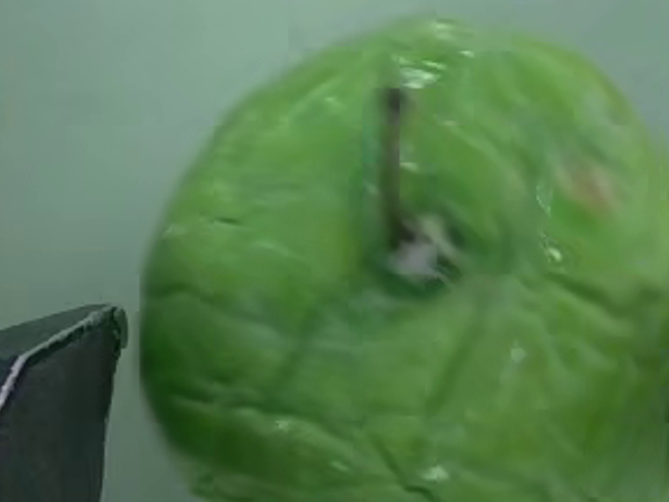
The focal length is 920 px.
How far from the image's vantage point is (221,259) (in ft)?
0.296

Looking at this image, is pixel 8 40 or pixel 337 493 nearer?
pixel 337 493

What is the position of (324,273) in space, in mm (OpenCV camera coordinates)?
(-1, 2, 86)

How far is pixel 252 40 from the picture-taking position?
0.510 feet

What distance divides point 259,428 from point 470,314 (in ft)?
0.078

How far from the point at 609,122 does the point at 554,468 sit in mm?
35

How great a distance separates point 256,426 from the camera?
3.56 inches

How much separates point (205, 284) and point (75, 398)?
1.6 cm

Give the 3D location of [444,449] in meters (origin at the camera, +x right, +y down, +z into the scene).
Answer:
(0.010, 0.018, 0.085)

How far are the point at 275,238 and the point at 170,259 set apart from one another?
12 mm

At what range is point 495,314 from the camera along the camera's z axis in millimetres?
83

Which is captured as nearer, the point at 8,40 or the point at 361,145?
the point at 361,145

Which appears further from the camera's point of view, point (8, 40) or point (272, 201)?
point (8, 40)

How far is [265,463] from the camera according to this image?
0.088 metres

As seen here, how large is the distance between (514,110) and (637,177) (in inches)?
0.54

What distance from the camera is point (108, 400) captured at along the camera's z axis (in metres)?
0.093

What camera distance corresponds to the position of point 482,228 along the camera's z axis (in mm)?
84

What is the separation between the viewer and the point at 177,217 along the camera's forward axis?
94mm

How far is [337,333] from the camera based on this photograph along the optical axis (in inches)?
3.37

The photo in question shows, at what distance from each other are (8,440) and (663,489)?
0.065 meters

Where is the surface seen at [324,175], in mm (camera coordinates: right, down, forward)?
(-1, -7, 87)
